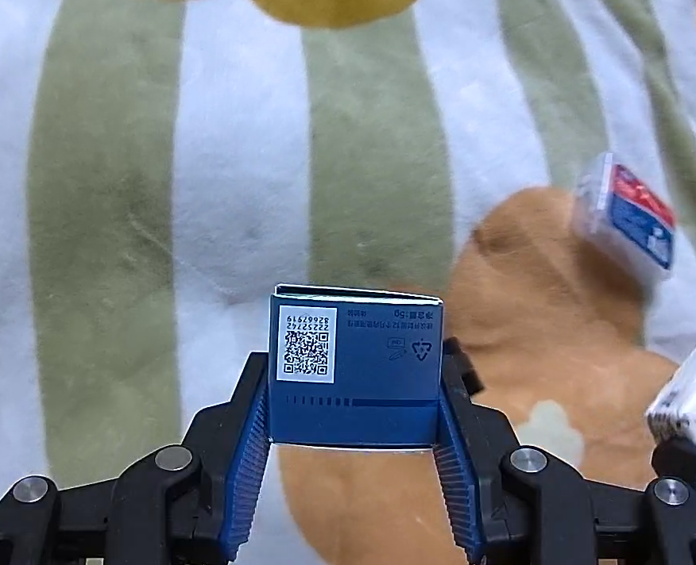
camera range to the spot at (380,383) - 10.3 centimeters
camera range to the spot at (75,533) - 6.1 centimeters
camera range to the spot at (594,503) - 6.7 centimeters
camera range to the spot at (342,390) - 10.3 centimeters
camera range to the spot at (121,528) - 5.9 centimeters
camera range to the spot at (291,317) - 10.4 centimeters
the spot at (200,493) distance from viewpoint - 7.1 centimeters
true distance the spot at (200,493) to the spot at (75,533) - 2.3 centimeters
